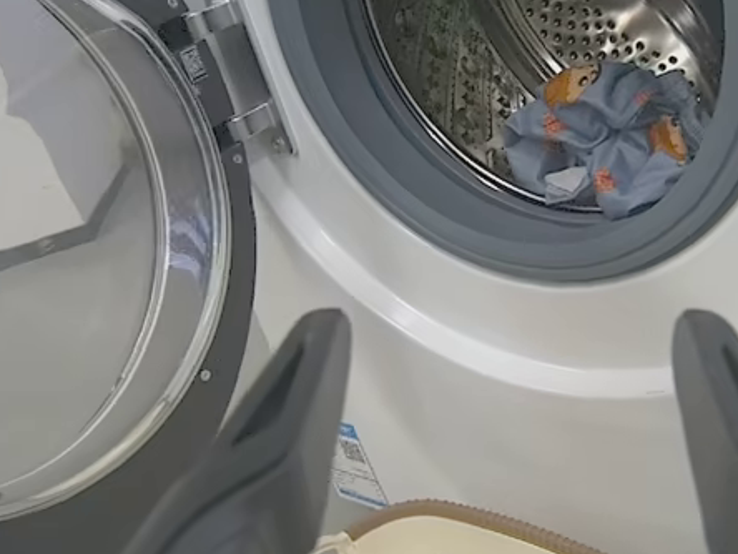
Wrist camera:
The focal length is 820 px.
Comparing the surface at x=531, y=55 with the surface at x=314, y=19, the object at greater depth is the surface at x=531, y=55.
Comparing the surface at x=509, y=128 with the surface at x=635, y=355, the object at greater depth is the surface at x=509, y=128.
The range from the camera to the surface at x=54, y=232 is 47.1 cm.
